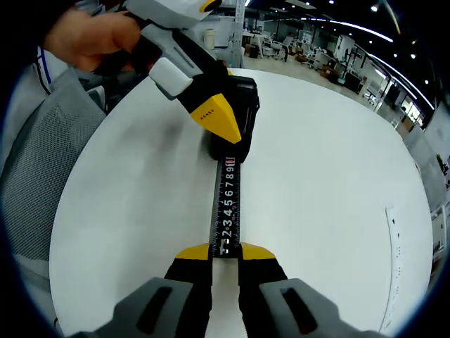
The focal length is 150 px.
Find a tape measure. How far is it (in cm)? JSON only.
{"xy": [223, 239], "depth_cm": 11.3}
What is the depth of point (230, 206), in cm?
12.9
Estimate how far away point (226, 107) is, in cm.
11.3
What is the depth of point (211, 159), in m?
0.178
